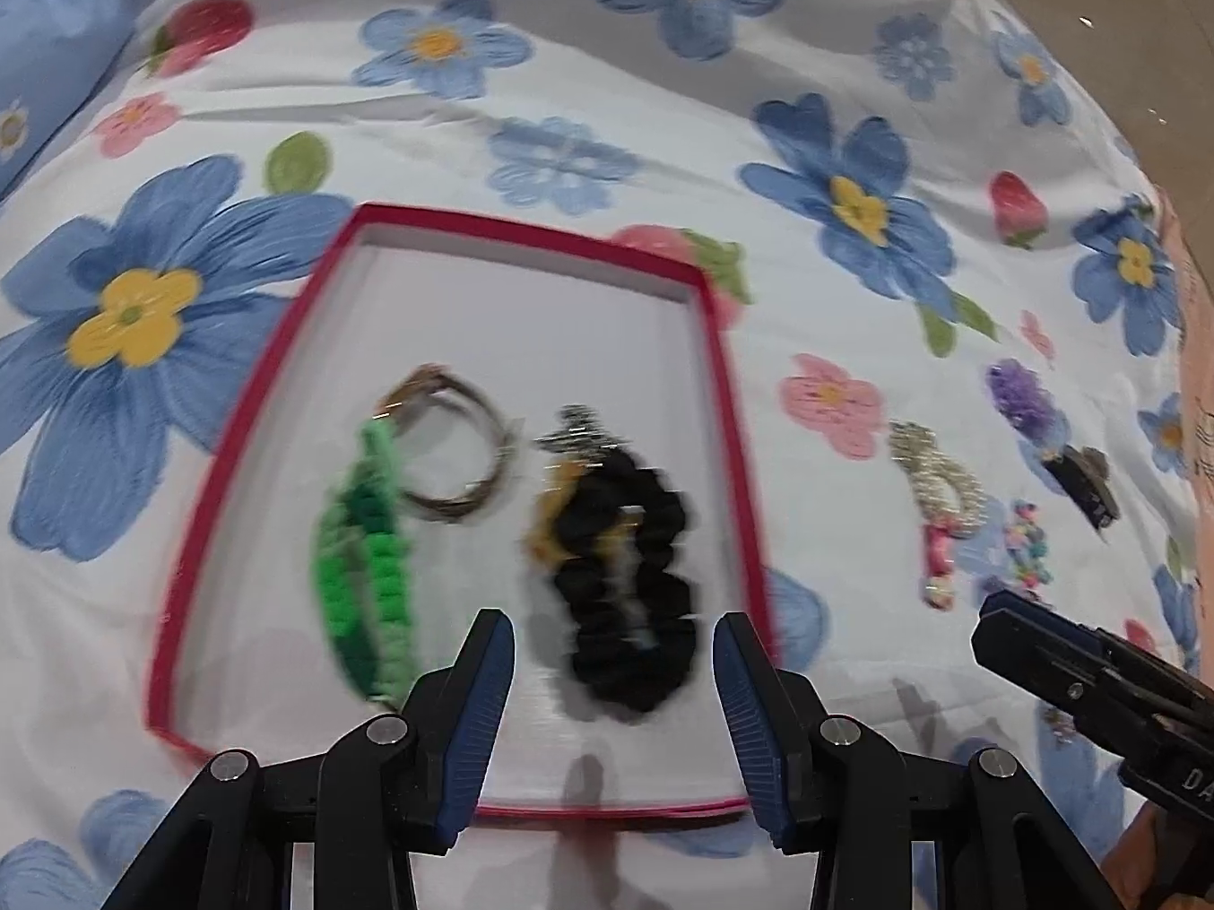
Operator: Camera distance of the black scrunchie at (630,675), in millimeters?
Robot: approx. 177 millimeters
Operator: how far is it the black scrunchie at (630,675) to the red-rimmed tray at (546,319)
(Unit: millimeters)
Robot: approx. 193 millimeters
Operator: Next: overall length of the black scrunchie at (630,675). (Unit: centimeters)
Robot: approx. 9.1 centimeters
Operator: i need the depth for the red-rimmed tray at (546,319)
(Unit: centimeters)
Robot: approx. 28.7 centimeters
